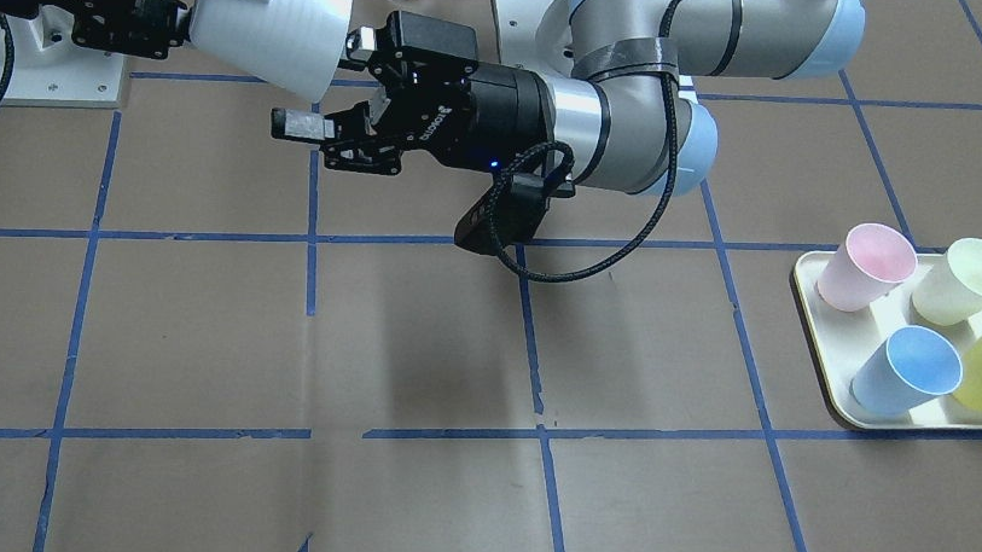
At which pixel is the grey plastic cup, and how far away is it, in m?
(294, 40), 0.493 m
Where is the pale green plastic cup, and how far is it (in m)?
(972, 274), 0.924 m
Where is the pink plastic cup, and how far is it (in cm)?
(872, 260), 93.8 cm
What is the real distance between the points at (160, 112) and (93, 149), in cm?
9.3
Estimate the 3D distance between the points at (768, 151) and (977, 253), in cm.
25.8
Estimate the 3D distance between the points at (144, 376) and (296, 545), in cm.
23.9
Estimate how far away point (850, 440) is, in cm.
87.2
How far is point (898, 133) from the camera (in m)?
1.09
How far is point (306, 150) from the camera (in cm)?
102.9
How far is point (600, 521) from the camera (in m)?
0.82
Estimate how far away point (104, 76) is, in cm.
106.4
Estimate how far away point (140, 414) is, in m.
0.86
